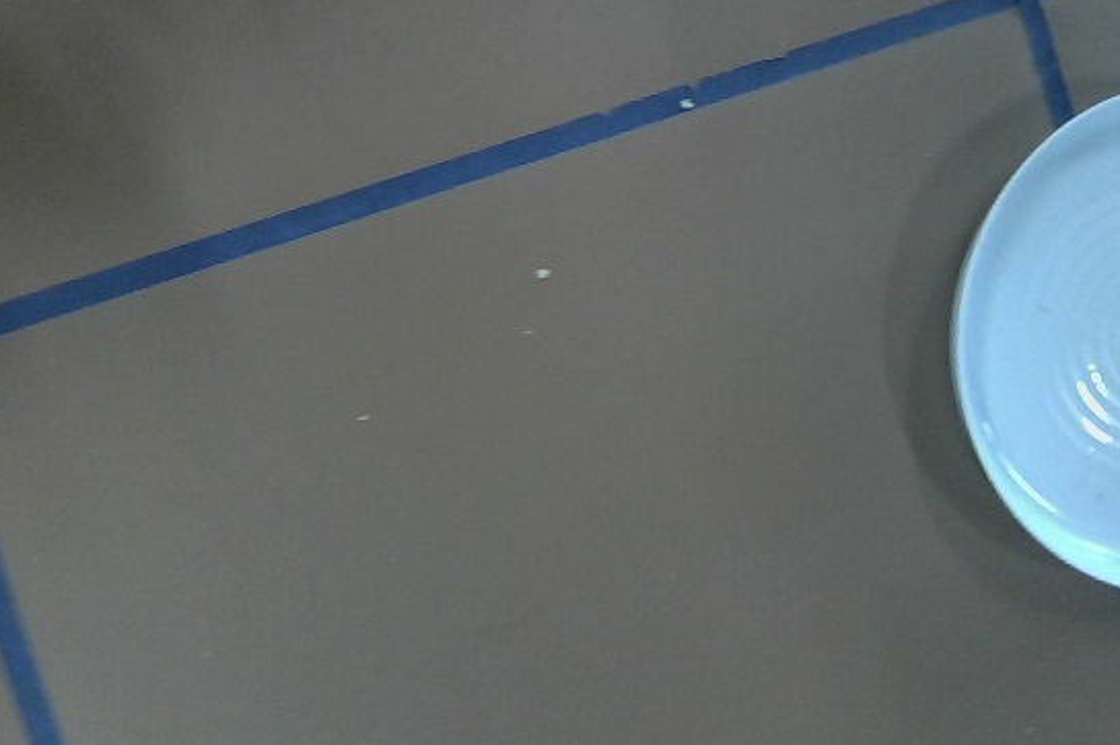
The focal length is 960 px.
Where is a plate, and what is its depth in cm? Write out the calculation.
Location: (1096, 324)
Edges: (1095, 105), (1095, 577)
Apparent size = 577 - 105 = 472 px
True size: about 17.3 cm
Depth = focal length * true size / apparent size = 960 * 17.3 / 472 = 35.2 cm
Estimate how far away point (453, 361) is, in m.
0.330
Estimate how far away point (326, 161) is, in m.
0.324
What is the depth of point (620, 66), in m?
0.338
